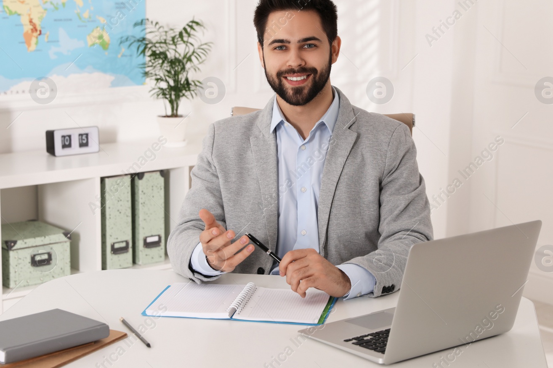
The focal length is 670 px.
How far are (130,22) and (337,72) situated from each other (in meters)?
1.29

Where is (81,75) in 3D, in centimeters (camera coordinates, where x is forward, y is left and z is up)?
(297, 86, 48)

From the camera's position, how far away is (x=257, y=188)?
1.81 m

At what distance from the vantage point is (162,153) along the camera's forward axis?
2944 mm

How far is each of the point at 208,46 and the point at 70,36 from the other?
0.69 meters

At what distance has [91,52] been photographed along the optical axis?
2985mm

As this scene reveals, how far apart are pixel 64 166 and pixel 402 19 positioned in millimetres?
2357

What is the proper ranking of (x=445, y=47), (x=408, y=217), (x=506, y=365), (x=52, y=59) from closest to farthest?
(x=506, y=365), (x=408, y=217), (x=52, y=59), (x=445, y=47)

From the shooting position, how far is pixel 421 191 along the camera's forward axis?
175cm

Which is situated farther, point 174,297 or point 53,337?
point 174,297

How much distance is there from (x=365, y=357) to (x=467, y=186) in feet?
9.55

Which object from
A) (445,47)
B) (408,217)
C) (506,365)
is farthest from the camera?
(445,47)

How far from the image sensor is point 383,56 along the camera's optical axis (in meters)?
4.04

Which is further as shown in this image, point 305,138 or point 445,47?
point 445,47

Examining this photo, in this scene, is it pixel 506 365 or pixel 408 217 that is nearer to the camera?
pixel 506 365

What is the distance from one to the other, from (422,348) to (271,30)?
1.03m

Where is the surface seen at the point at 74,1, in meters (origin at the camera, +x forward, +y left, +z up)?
(2.90, 0.87, 0.79)

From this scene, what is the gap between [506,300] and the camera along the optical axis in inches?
48.6

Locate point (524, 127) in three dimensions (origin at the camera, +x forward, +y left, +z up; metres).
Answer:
(3.56, -1.34, 0.31)

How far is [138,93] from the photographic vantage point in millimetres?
3166

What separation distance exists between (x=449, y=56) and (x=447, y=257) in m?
2.94

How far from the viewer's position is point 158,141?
10.3 feet

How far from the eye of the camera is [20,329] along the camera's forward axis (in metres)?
1.20
